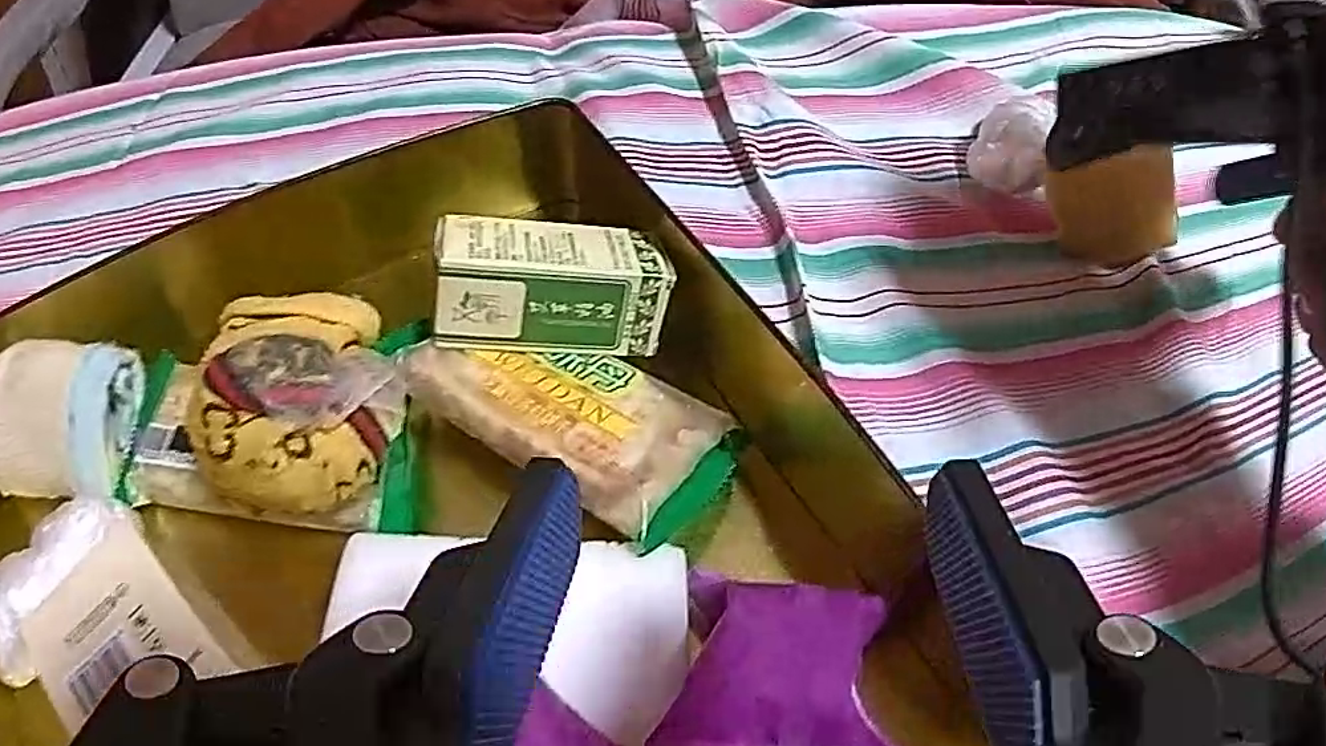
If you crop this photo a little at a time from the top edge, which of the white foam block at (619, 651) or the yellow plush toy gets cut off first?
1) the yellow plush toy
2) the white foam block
1

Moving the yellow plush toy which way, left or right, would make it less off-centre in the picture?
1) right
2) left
1

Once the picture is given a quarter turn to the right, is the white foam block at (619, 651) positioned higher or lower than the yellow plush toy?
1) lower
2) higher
1

